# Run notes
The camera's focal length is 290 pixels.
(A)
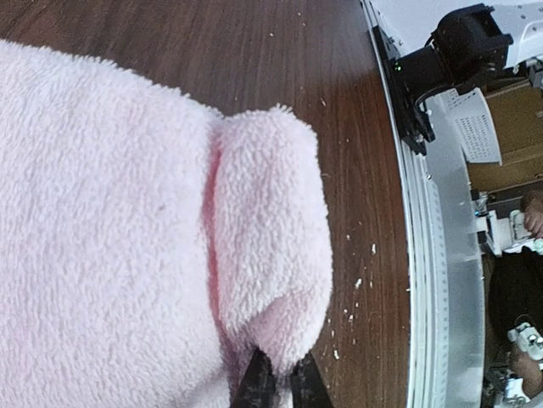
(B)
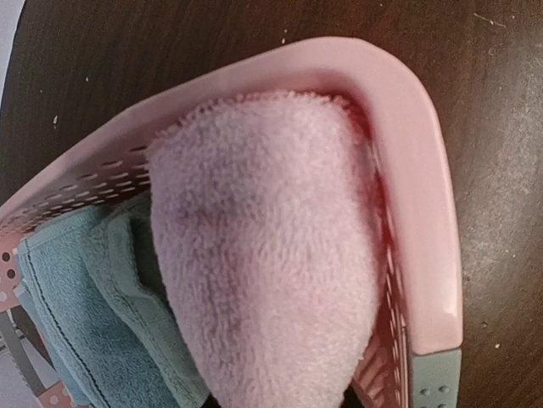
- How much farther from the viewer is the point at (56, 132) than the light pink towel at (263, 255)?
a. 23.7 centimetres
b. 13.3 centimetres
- b
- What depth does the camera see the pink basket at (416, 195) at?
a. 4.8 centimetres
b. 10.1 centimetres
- a
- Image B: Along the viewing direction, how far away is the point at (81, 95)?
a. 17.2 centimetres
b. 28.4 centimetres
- a
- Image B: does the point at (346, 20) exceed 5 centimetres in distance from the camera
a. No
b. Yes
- b
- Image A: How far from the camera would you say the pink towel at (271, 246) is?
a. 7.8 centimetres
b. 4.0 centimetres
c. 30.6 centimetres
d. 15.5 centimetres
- a
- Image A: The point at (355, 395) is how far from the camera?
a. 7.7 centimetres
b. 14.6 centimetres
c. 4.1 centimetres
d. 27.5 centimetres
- b
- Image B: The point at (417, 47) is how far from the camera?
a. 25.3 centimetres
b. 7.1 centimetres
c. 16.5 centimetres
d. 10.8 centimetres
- d
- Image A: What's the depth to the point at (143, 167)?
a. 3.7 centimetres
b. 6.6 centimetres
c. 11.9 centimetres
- b
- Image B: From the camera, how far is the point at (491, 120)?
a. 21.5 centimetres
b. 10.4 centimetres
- b
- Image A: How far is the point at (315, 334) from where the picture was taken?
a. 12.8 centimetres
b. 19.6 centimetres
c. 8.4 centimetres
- c
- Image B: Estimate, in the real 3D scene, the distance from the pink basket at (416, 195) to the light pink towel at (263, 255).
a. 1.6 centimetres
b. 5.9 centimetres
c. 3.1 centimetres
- c
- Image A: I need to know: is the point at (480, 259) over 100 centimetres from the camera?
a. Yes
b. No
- b
